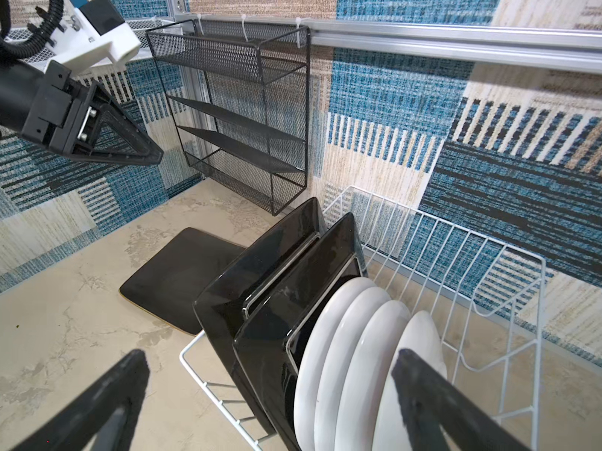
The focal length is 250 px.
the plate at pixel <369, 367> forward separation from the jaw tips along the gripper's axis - 4 in
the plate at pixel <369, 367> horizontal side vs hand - Right
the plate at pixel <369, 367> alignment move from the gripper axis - Right: 3 in and down: 5 in
